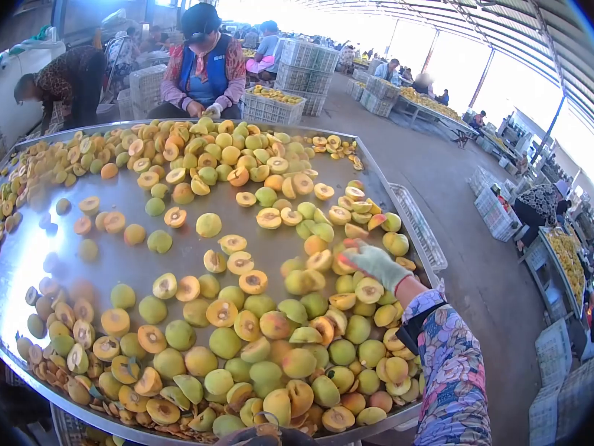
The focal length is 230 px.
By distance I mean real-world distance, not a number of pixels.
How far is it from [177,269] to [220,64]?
3.296 ft

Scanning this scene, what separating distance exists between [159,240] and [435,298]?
575 millimetres

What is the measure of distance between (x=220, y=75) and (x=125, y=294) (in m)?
1.049

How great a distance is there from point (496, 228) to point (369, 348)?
85.69 inches

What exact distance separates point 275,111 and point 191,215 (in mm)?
1486

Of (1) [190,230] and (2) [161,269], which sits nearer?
(2) [161,269]

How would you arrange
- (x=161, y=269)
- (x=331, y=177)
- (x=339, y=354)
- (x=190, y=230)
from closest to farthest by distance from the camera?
(x=339, y=354) < (x=161, y=269) < (x=190, y=230) < (x=331, y=177)

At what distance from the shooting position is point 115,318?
295mm

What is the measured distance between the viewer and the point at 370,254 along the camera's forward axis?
0.453 meters

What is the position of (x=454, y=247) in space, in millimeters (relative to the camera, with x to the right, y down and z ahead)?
(1121, 178, 1328)

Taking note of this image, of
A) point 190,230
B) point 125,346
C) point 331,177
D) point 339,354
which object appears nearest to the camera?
point 125,346

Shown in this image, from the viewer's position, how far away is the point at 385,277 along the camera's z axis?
412 millimetres

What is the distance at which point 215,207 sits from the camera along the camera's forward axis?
23.93 inches

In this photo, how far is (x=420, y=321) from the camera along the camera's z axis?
317 millimetres

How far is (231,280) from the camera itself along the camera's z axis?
47.7 cm

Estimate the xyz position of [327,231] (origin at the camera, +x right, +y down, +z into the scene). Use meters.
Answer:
(0.071, 0.019, 0.533)

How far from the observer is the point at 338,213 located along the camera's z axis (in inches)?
24.71

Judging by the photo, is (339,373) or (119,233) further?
(119,233)

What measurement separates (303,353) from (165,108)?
1.146 metres

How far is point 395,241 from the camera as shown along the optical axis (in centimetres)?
60.2

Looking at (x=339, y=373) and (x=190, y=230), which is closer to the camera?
(x=339, y=373)

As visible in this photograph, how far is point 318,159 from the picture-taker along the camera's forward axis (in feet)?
2.899

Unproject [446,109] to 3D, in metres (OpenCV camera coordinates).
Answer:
(3.044, -2.285, 3.462)
